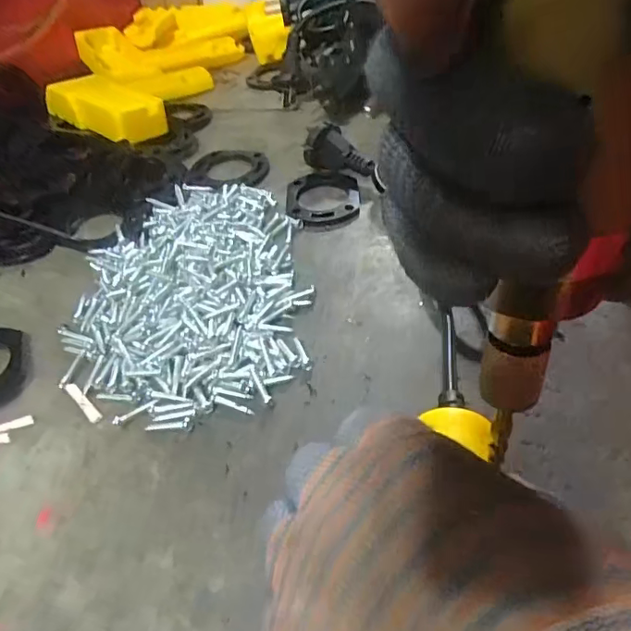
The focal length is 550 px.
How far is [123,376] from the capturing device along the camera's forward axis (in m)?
0.271

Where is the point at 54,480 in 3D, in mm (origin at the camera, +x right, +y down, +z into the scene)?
(-115, 73, 240)

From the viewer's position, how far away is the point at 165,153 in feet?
1.336

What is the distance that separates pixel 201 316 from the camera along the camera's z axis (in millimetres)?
286

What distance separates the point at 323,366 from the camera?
26.8 cm

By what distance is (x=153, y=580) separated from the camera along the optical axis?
0.673 ft

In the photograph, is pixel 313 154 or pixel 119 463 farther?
pixel 313 154

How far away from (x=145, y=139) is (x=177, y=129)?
0.125 ft

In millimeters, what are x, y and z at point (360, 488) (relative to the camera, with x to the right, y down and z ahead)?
(11, 42, 132)

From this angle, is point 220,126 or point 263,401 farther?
point 220,126

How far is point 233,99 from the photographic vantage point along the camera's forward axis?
1.639ft

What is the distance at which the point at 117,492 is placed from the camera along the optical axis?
9.11 inches

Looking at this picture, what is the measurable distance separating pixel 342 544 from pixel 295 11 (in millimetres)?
466

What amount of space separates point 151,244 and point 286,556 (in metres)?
0.239

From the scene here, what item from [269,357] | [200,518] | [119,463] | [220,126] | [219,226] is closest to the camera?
[200,518]

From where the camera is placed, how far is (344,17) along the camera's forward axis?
1.555ft

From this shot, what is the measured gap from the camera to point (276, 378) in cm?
26.3

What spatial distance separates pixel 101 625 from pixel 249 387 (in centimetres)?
11.0

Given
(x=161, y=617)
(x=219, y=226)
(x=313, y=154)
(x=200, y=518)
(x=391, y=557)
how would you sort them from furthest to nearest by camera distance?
(x=313, y=154) → (x=219, y=226) → (x=200, y=518) → (x=161, y=617) → (x=391, y=557)

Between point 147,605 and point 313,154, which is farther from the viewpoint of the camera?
point 313,154

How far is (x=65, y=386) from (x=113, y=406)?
0.031m

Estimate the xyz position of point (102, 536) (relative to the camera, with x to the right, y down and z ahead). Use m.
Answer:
(-0.086, 0.089, 0.219)

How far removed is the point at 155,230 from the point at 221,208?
0.044 metres
